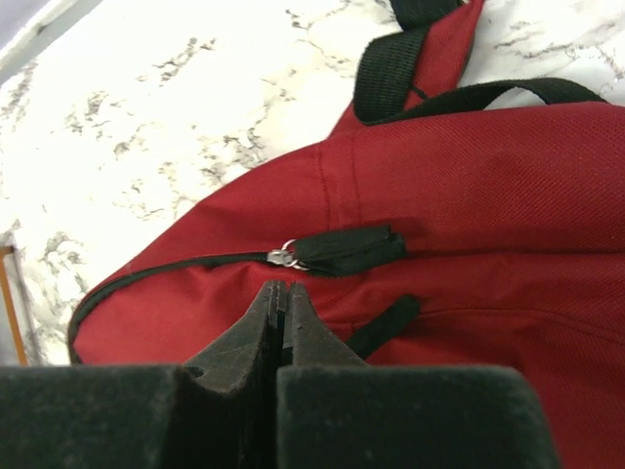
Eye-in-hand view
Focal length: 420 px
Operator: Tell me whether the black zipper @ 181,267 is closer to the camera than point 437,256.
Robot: no
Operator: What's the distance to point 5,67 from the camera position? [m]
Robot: 0.488 m
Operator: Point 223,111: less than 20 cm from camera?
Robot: no
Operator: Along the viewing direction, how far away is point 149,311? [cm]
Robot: 21.4 cm
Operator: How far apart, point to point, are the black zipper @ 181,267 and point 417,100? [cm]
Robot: 13.7 cm
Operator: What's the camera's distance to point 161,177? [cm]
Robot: 34.8 cm
